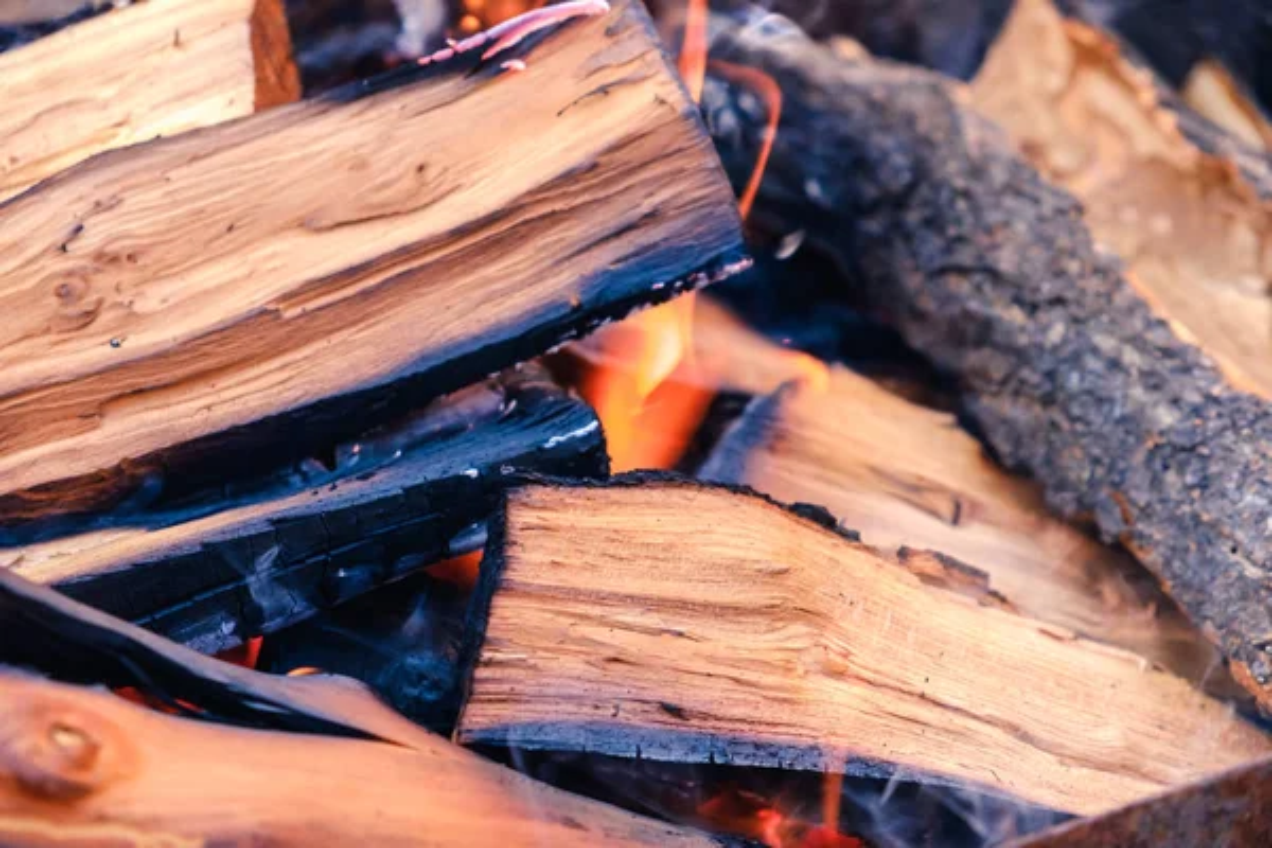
Calculate the distance from the chopped wood at pixel [806, 656] to the split log at pixel [950, 509].
Answer:
About 14.8 cm, straight-line.
Estimate how far pixel [664, 715] lies from pixel [323, 355] in the physical scene.
Answer:
Just about 17.6 cm.
Estimate depth: the chopped wood at pixel [806, 656].
Answer:
Estimated at 61.3 cm.
how far is it pixel [1213, 713] to pixel [87, 543]
Answer:
About 41.0 cm apart.
please estimate depth for pixel [87, 543]
Answer:
Depth: 62.6 cm.
Can you tell how far the split log at pixel [950, 509] is from the camera?
Answer:
73.6 cm, roughly.
